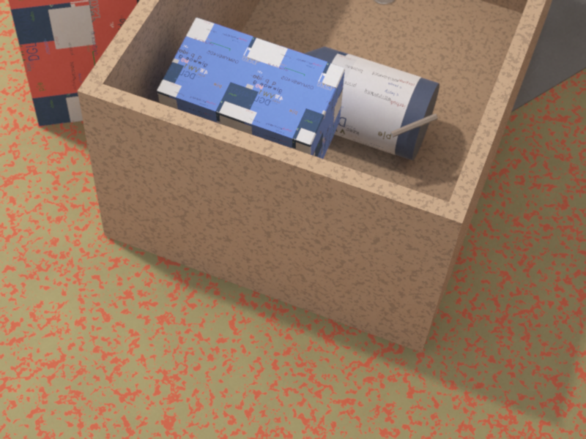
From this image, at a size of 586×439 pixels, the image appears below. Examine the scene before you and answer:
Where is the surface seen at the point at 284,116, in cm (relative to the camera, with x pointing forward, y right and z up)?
(73.4, -0.6, 7.1)

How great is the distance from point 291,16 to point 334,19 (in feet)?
0.13

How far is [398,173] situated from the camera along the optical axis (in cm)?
87.3

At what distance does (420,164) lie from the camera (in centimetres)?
87.9

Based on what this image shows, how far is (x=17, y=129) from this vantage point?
888 mm

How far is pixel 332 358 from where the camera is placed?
0.78 meters

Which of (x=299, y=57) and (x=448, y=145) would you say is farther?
(x=448, y=145)

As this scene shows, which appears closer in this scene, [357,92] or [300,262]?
[300,262]

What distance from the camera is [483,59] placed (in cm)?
94.9

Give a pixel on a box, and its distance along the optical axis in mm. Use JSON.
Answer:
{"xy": [256, 88], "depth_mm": 744}

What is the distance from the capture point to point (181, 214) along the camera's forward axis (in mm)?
762

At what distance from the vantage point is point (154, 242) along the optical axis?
0.81 metres

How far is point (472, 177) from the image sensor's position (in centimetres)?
66.4

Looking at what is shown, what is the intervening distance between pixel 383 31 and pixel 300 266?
30.1 cm

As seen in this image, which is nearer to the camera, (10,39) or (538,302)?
(538,302)

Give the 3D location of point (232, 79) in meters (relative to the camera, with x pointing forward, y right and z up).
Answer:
(0.747, -0.042, 0.098)

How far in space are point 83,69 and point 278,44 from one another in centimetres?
18.8

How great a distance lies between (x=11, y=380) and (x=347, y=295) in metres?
0.25
